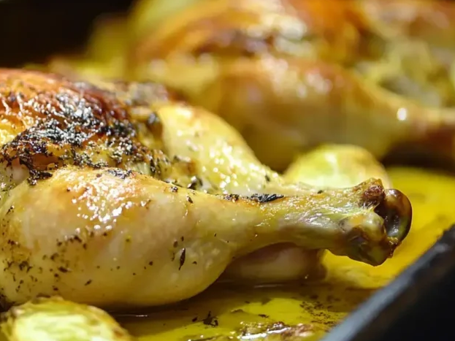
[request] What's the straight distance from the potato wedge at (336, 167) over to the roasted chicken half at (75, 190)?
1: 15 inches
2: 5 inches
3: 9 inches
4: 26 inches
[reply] 2
